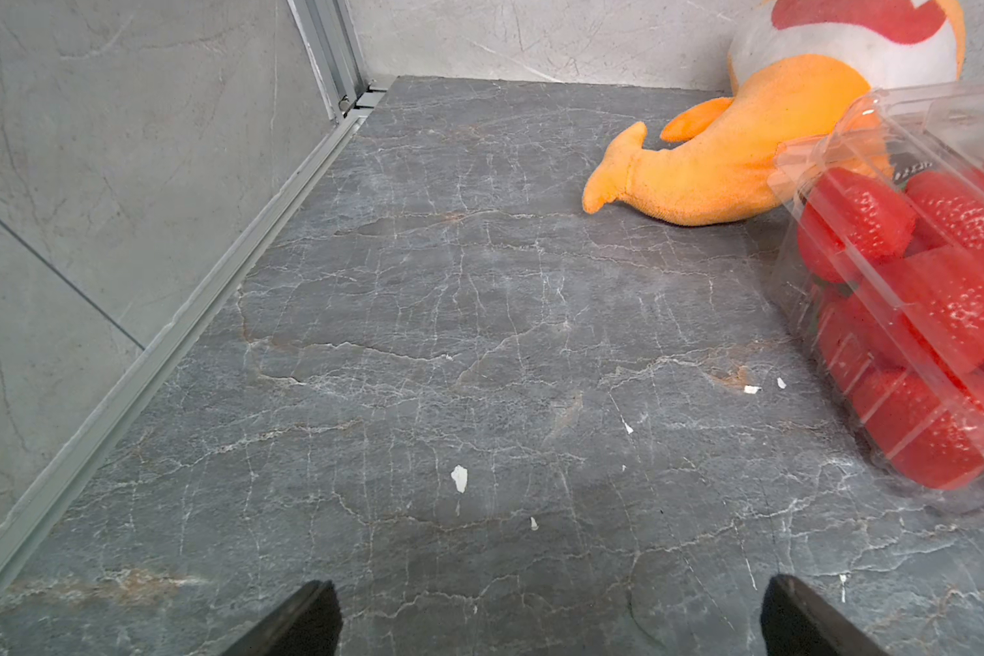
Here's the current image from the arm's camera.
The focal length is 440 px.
- For the next grasp on the strawberry box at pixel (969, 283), shift left or shift right?
- right
- Where does the strawberry box lie vertically with respect to the gripper's line of approach, according to the wrist camera in meters?
- 0.049 m up
- Given the gripper's current pointing direction, how far ahead of the fingertips is the strawberry box in meters?
- 0.064 m
